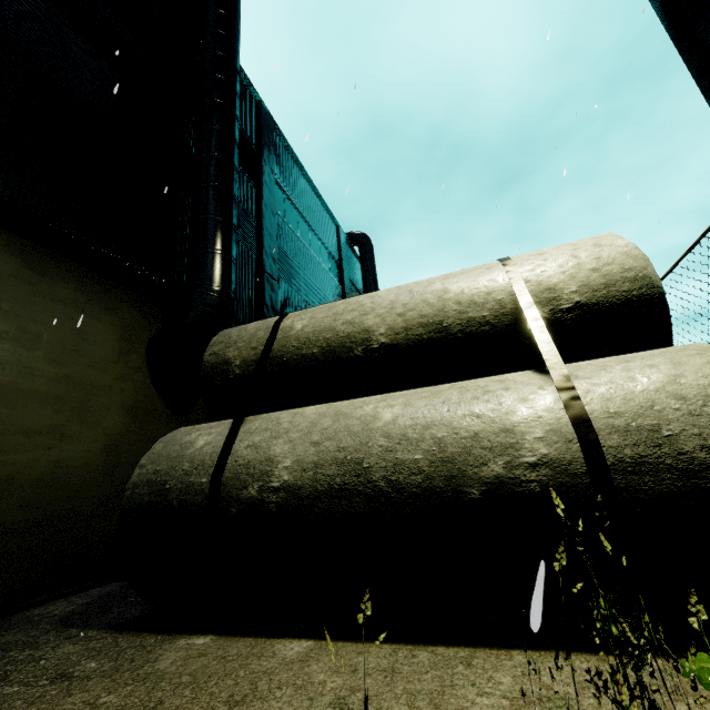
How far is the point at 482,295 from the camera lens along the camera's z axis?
13.3 feet

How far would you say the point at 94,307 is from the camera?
600 centimetres

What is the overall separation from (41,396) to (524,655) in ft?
20.6

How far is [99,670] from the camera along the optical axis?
2535mm

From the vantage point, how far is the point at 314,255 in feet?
54.3

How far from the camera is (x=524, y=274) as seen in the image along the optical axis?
4.00 metres

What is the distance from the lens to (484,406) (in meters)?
2.93

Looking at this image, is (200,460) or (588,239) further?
(588,239)

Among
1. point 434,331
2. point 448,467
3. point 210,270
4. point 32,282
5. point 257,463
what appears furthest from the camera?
point 210,270

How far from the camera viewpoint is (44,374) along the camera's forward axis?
16.7 feet

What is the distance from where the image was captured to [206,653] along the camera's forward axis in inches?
104

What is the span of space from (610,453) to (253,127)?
15.0 metres

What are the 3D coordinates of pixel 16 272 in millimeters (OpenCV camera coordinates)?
(-4781, -1166, 5008)

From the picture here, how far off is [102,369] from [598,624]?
6.91 m

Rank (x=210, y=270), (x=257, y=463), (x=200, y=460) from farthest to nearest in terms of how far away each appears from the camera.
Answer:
(x=210, y=270) > (x=200, y=460) > (x=257, y=463)

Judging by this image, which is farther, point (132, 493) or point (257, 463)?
point (132, 493)

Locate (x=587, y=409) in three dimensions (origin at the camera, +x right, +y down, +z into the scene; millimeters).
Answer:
(1703, 402, 2602)

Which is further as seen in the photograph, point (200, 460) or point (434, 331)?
point (434, 331)

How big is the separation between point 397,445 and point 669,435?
1825 mm

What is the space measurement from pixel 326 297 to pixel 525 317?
1379 centimetres

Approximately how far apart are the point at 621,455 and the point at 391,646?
205cm

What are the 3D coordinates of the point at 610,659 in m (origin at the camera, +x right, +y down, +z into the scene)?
(1.49, 1.78, 2.07)

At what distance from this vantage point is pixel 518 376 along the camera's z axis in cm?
323
